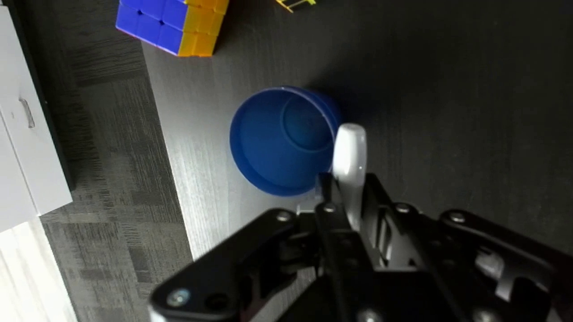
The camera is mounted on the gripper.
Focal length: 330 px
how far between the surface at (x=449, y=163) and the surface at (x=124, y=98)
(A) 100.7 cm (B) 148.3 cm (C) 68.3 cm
B
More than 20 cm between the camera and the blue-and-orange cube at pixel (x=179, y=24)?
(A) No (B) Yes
B
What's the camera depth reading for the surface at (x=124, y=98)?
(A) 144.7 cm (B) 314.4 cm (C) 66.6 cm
A
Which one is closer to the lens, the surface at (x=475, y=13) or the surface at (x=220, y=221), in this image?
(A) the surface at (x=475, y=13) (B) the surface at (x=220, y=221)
A
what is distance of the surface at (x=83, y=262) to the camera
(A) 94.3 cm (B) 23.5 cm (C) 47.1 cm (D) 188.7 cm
D
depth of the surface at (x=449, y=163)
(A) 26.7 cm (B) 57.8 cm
A
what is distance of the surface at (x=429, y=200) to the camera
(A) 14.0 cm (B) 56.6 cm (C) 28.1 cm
C
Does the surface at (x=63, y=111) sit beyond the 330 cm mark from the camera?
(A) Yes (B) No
B
